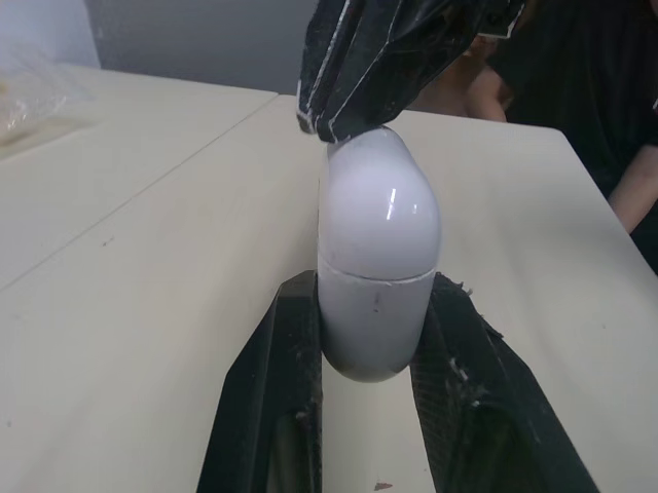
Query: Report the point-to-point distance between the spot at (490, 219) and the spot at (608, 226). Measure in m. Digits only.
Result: 0.101
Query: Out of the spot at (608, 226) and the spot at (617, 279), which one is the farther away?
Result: spot at (608, 226)
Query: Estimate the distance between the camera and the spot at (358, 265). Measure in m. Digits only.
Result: 0.064
